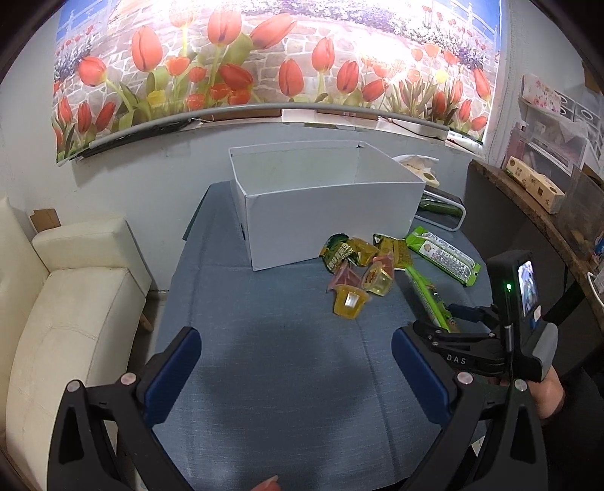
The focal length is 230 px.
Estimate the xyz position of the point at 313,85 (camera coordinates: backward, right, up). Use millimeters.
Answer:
(-448, 38, 430)

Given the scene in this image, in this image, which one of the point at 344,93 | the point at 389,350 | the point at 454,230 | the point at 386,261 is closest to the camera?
the point at 389,350

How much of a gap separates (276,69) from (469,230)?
0.99m

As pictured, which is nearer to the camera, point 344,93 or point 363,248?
point 363,248

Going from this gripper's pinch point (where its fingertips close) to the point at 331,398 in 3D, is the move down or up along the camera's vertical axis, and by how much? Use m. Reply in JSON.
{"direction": "down", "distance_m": 0.107}

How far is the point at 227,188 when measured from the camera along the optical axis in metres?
0.51

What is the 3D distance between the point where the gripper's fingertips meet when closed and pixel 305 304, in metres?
0.16

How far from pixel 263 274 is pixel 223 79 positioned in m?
0.46

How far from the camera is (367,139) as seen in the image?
56.9 centimetres

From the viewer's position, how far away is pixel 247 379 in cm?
21.8

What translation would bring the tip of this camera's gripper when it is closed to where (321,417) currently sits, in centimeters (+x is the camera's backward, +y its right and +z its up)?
(-6.2, 2.4, -12.1)

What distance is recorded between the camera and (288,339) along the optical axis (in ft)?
0.84

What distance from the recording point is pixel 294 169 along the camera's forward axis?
45.0cm

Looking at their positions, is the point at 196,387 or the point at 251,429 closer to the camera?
the point at 251,429

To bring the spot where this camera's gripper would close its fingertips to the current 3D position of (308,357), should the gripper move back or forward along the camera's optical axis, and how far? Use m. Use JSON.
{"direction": "forward", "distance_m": 0.111}

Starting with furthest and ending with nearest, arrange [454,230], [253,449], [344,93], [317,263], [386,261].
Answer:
[344,93]
[454,230]
[317,263]
[386,261]
[253,449]

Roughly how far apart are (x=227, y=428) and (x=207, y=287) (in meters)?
0.19

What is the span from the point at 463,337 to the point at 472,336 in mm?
11

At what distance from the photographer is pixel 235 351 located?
24.0 centimetres

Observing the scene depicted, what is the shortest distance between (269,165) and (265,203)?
210 mm

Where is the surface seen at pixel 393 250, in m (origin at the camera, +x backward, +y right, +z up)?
(-0.347, 0.153, 0.017)

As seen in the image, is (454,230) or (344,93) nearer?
(454,230)

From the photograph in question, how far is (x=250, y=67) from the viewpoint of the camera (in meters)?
0.39

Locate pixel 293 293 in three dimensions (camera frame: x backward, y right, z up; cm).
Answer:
(-30.6, -0.6, -4.3)

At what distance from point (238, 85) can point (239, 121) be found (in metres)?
0.12

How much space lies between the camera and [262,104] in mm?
460

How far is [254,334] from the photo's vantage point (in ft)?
0.85
